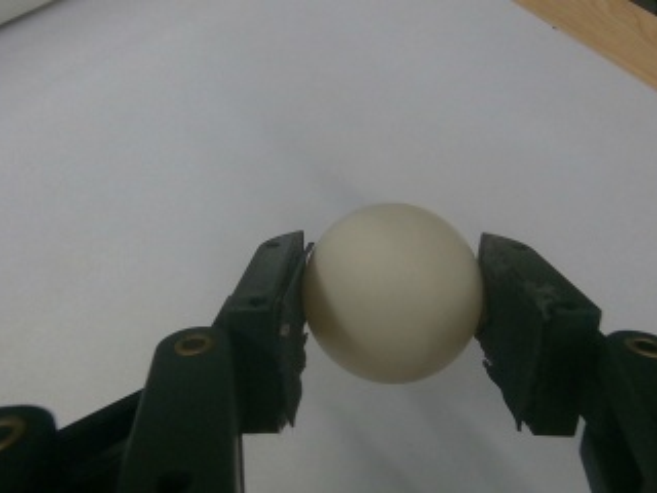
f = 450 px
Input: What's the depth to the spot at pixel (181, 140)? Measure in mm.
Output: Looks like 239 mm.
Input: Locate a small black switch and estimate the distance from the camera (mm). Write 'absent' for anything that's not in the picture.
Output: absent
Input: At which pixel can you see a white ping-pong ball, and how far away, in mm? Write 'absent' for anything that's not in the picture.
Output: (391, 309), 87 mm
